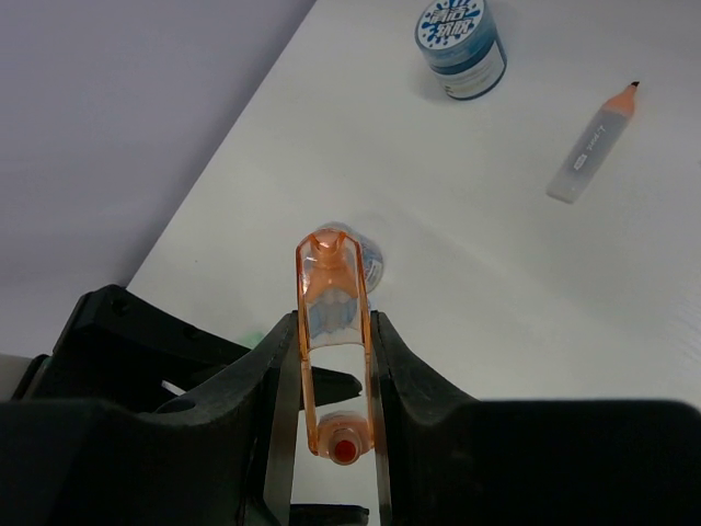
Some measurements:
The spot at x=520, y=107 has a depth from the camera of 37.8 cm.
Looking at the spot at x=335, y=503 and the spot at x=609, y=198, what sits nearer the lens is the spot at x=609, y=198.
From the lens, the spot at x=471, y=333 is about 34.8 cm away.
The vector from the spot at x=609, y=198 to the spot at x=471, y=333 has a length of 14.4 cm.
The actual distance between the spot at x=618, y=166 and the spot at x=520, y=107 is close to 9.9 cm.
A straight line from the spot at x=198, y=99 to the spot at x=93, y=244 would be 25.0 cm long.
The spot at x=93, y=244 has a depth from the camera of 60.0 cm.
